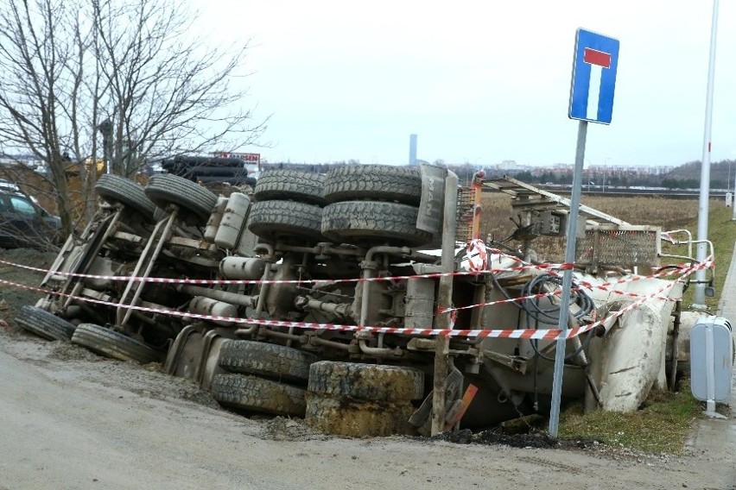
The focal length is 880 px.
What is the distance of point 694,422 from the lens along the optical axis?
22.7 ft

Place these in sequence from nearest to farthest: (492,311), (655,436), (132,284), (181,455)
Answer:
(181,455) < (655,436) < (492,311) < (132,284)

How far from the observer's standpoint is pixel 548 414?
814cm

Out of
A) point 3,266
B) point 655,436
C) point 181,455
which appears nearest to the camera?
point 181,455

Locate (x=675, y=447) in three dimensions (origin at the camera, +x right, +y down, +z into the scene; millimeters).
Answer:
(2128, 1400, 6062)

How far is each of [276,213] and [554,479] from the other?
4083 millimetres

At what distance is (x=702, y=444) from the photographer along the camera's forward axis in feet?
20.4

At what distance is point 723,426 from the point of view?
6859 millimetres

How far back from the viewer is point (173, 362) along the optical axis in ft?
29.6

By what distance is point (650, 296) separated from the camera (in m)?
7.98

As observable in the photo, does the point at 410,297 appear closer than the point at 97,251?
Yes

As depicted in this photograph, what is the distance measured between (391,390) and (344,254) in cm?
170

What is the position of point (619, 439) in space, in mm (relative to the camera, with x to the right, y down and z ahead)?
(1798, 1391, 6266)

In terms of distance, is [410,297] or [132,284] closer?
[410,297]

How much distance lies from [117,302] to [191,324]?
1.19 m

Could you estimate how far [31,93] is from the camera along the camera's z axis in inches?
559

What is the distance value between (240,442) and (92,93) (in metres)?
10.5

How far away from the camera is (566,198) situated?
9.13 m

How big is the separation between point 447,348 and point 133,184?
5.67m

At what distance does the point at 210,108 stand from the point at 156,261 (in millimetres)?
5712

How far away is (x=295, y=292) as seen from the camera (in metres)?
8.52

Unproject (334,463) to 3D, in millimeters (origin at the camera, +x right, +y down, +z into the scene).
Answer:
(-203, 1335, 5348)

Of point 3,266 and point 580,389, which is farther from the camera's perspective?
point 3,266
